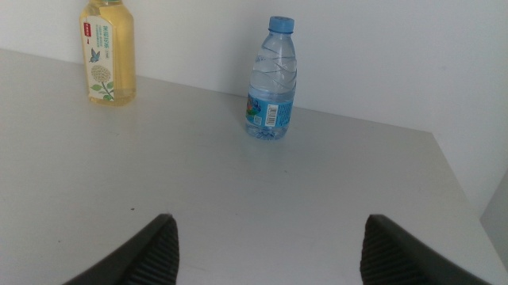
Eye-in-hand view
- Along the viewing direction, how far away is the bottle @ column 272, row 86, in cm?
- around 48.4 cm
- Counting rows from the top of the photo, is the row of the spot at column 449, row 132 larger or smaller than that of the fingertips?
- smaller
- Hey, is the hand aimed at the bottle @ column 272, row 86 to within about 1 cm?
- no
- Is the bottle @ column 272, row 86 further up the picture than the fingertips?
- yes
